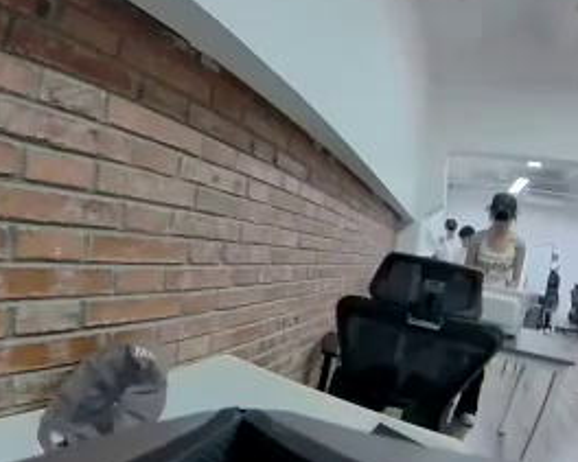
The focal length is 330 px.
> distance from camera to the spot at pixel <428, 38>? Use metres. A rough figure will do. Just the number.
2.9
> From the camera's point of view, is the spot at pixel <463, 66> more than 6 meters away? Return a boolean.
false
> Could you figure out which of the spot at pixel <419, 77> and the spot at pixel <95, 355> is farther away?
spot at pixel <419, 77>
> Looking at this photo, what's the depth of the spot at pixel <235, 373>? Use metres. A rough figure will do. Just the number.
0.7
